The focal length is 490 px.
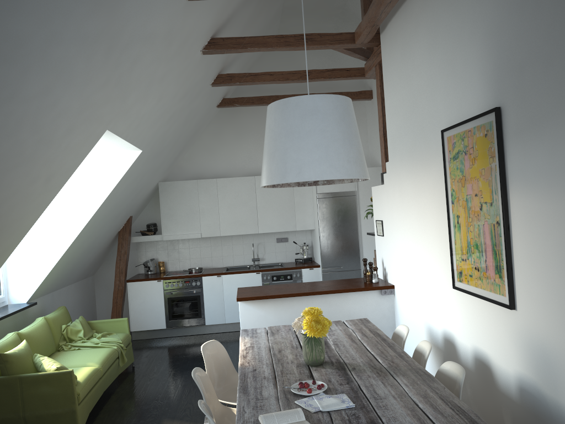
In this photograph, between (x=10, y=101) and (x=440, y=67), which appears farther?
(x=440, y=67)

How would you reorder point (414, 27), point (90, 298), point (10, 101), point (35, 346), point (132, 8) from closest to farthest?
point (10, 101)
point (132, 8)
point (414, 27)
point (35, 346)
point (90, 298)

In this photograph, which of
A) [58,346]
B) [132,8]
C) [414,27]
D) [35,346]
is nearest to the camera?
[132,8]

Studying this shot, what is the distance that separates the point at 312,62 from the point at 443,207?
5176mm

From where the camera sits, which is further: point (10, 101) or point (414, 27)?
point (414, 27)

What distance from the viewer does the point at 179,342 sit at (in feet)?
23.1

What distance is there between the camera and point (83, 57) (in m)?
3.01

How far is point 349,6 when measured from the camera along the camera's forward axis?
7207 mm

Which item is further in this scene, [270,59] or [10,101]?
[270,59]

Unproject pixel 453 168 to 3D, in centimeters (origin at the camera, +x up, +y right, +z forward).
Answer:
(31, 122, 348)

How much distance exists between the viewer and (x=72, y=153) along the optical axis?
3.86 metres

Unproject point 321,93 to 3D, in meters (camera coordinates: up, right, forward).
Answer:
(1.89, 0.62, 7.82)

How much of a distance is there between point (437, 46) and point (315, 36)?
69.2 inches

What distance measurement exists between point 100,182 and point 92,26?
2961 mm

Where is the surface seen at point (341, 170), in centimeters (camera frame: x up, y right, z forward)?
(24, 34, 282)

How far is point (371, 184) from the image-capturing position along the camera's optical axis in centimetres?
757

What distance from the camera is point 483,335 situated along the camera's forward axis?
326 centimetres

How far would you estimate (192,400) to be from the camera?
4789 millimetres

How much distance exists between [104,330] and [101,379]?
4.45ft

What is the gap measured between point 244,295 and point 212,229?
2588 millimetres

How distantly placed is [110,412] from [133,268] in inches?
143

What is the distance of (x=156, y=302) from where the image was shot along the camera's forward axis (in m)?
7.32

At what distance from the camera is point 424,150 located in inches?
162
